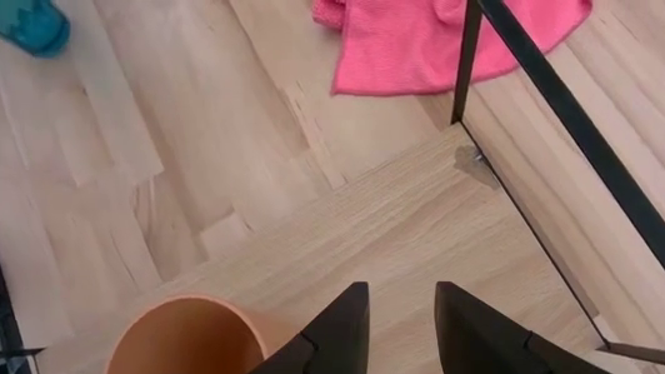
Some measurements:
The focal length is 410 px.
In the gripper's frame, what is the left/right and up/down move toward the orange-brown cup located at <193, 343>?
left: 11.8 cm and down: 9.6 cm
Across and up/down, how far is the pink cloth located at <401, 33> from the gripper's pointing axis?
right: 2.0 cm and up: 9.6 cm
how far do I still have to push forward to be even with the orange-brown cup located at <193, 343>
roughly 10.9 cm
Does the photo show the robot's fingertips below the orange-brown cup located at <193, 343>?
no
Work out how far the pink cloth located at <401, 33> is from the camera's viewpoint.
roughly 39.5 cm
